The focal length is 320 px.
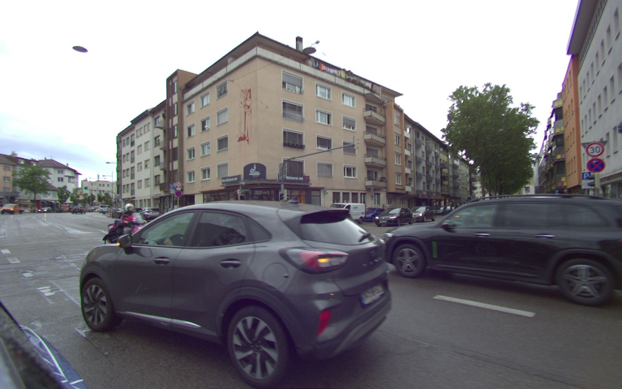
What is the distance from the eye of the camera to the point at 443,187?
246 ft

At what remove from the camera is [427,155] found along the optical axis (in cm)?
6316

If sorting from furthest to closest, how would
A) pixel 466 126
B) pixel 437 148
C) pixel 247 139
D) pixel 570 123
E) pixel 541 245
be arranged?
pixel 437 148, pixel 466 126, pixel 570 123, pixel 247 139, pixel 541 245

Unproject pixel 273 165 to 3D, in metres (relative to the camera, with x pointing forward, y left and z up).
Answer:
(30.58, 3.06, 2.56)

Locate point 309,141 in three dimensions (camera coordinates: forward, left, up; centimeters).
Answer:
(3400, -38, 534)

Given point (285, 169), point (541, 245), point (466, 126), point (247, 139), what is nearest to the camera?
point (541, 245)

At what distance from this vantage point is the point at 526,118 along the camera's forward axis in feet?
150

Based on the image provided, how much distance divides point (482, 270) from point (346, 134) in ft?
113

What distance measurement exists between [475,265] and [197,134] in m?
37.4

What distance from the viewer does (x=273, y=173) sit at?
3055cm

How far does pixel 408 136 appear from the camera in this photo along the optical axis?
54142 millimetres

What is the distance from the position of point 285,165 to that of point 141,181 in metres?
34.2

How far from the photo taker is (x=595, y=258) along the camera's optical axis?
4.76m

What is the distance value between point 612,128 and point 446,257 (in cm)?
2088

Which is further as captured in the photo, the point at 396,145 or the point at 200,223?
the point at 396,145

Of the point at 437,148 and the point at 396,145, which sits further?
the point at 437,148

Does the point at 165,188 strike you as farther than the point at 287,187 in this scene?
Yes

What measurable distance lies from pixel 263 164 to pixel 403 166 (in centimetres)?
2459

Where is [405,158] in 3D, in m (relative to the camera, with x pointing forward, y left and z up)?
(49.29, -15.18, 5.24)

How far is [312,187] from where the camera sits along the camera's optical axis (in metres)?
33.9

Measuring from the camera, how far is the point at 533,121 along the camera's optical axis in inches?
1864

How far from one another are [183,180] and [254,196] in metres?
15.6

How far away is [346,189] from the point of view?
37.7 meters
